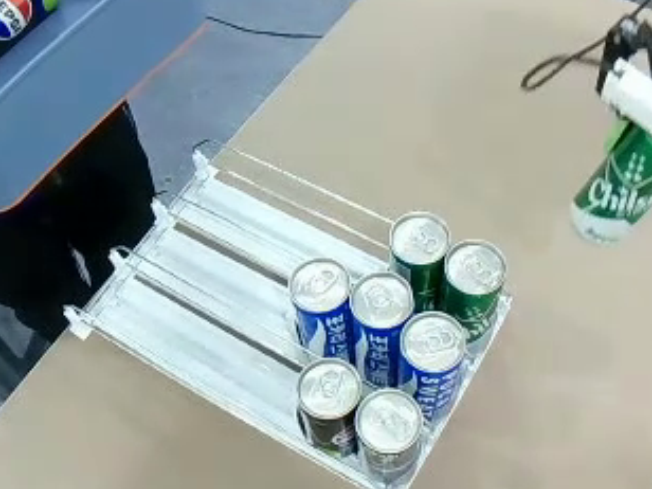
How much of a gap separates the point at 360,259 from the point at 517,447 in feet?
0.81

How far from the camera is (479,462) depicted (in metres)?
0.67

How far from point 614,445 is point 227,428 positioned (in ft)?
1.21

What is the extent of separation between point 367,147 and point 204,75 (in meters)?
1.47

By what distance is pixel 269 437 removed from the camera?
69.6 cm

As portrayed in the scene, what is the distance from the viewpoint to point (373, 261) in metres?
0.78

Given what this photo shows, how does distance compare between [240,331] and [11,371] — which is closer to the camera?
[240,331]

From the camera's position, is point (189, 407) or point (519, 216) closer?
point (189, 407)

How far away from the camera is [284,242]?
799 mm

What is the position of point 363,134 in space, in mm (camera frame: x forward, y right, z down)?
(873, 43, -127)

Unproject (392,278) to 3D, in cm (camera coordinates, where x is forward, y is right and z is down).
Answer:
(61.8, 5.4, 2.7)

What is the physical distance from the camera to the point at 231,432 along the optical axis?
0.70 meters

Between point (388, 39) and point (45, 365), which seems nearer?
point (45, 365)

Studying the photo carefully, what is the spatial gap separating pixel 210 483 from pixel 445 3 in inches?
26.84

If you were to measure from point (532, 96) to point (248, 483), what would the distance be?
0.56 m

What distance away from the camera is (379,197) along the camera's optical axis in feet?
2.71

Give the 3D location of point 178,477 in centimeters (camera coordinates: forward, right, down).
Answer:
(68.1, -13.7, 21.8)

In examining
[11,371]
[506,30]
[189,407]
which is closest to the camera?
[189,407]

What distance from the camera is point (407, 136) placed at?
0.87 meters

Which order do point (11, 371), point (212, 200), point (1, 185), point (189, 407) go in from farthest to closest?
1. point (11, 371)
2. point (212, 200)
3. point (189, 407)
4. point (1, 185)

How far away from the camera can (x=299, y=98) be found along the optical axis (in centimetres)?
91.1

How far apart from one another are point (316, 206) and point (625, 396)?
1.244 feet

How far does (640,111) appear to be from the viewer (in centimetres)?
38.1
